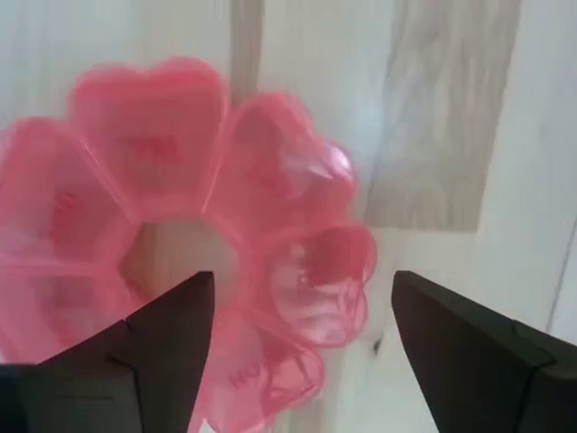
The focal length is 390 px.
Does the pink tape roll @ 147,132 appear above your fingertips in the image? Yes.
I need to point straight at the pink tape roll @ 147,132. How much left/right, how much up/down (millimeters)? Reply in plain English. Aiming the tool tip at the pink tape roll @ 147,132 without moving forward requires 45 mm left and 39 mm up.
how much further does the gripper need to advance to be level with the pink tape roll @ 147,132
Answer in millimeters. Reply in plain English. The fingertips would come level with the pink tape roll @ 147,132 after a forward move of 19 mm.
